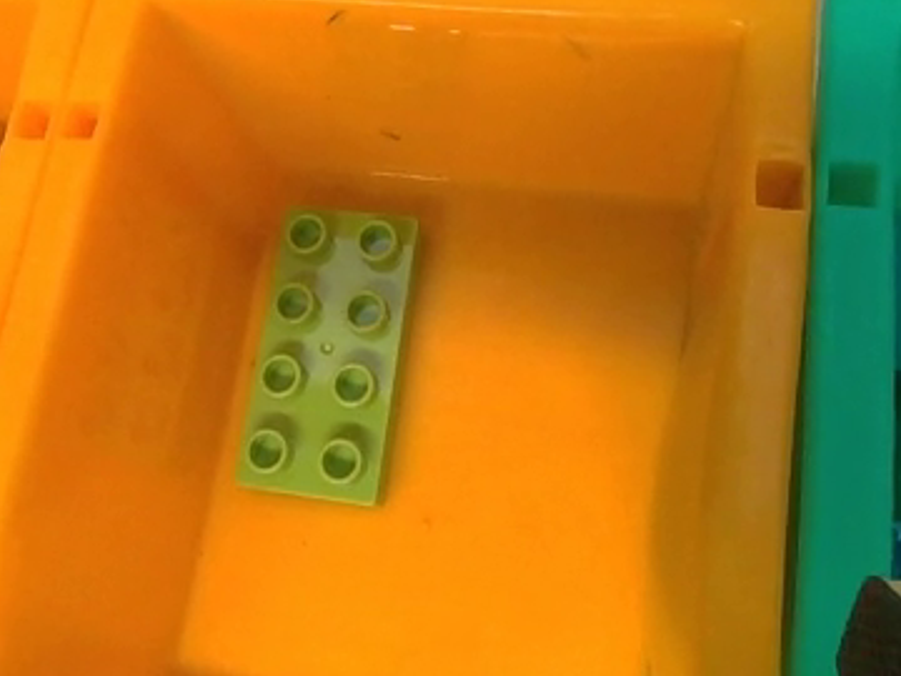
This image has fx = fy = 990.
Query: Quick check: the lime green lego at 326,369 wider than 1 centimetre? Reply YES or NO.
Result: YES
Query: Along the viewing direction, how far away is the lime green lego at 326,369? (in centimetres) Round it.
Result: 22 centimetres
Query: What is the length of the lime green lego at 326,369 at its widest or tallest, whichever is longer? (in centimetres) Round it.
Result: 6 centimetres
